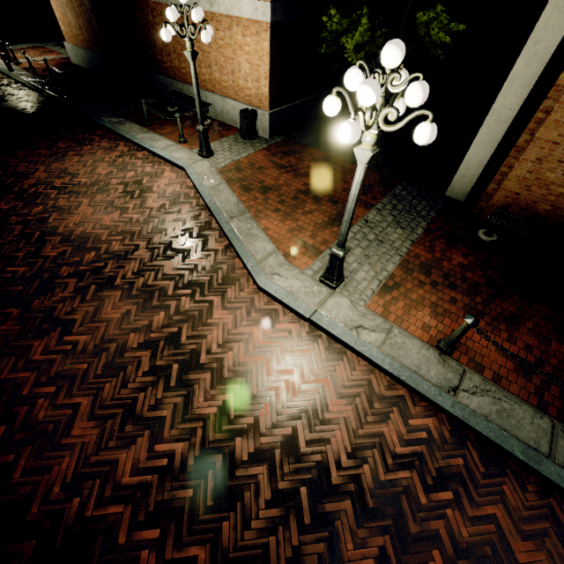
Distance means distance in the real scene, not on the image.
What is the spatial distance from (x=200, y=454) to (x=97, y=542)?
1.27m

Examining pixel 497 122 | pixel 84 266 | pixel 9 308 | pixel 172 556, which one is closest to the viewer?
pixel 172 556

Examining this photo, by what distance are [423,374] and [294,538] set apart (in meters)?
2.82

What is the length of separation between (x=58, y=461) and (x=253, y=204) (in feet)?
20.0

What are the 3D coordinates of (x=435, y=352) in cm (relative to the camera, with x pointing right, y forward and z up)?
(256, 470, -117)

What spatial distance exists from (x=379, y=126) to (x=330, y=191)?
179 inches

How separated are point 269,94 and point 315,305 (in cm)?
778

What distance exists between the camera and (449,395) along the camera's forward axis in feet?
13.9

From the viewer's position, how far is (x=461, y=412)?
4051mm

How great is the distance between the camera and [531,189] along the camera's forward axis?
6430 mm

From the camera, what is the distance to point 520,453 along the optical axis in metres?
3.74

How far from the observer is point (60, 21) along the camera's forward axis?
14.4 m

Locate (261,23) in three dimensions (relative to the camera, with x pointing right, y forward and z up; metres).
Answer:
(-0.59, 8.10, 7.43)

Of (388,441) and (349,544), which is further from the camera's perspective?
(388,441)

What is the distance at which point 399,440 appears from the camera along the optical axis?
391cm

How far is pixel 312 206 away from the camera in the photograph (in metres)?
7.43

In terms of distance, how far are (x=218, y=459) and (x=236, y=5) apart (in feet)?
36.9

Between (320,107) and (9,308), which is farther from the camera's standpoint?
(320,107)

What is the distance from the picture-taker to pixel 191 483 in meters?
3.46

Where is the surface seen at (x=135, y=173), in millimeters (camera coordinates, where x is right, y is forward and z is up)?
(-4333, 8328, 3214)

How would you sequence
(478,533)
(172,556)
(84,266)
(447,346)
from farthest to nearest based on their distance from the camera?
(84,266), (447,346), (478,533), (172,556)

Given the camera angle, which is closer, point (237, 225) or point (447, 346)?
point (447, 346)

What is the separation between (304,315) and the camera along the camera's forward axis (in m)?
5.05
